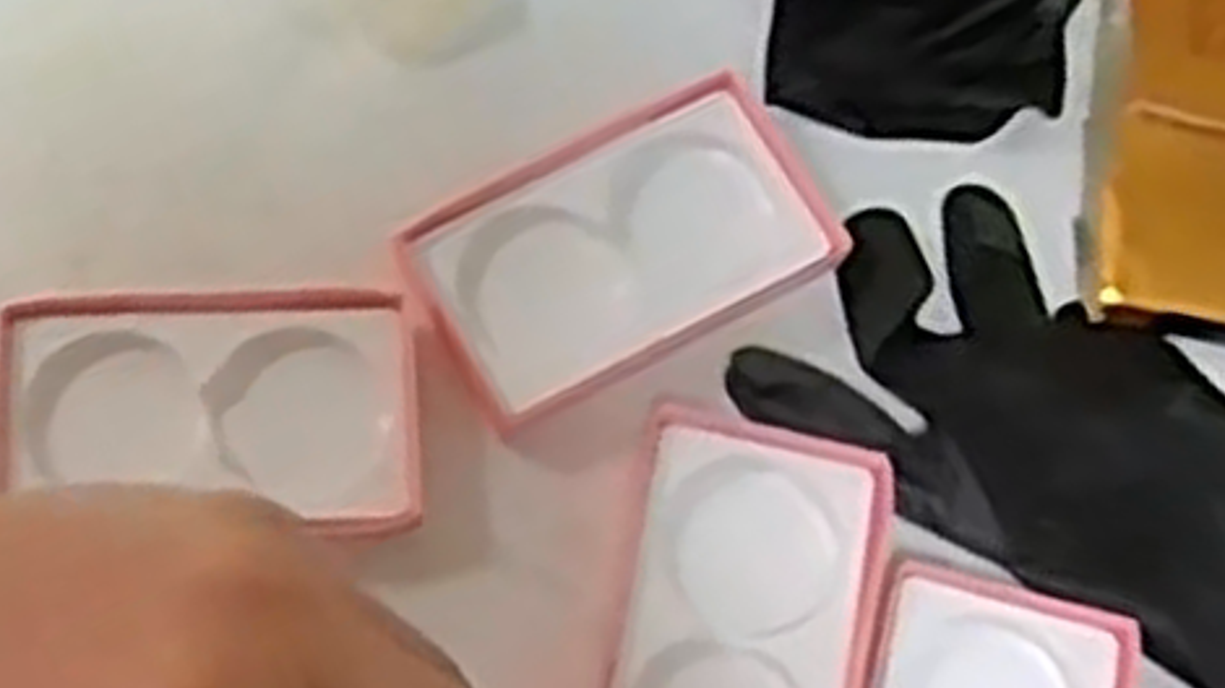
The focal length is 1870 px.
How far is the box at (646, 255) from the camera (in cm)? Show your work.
Opposite edges: (442, 340), (797, 161)
True span: about 14.4 cm
Apparent span = sqrt((797 - 442)^2 + (340 - 161)^2) = 398 px
Depth = focal length * true span / apparent span = 1870 * 14.4 / 398 = 67.7 cm
